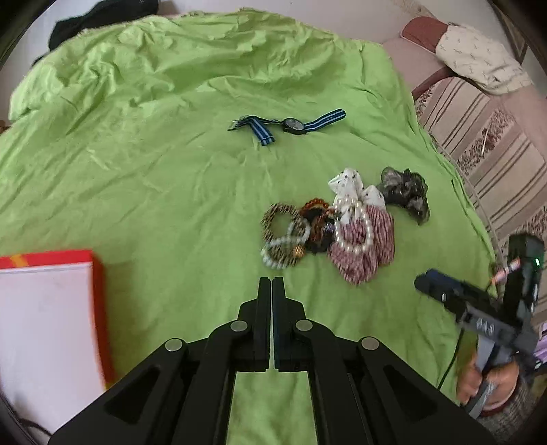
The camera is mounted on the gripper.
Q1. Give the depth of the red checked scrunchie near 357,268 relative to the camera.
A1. 200 mm

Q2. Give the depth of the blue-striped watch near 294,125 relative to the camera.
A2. 340 mm

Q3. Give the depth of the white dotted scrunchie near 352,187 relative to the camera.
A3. 244 mm

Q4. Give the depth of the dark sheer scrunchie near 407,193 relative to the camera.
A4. 254 mm

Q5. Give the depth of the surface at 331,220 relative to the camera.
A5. 240 mm

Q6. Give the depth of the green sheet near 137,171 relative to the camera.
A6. 211 mm

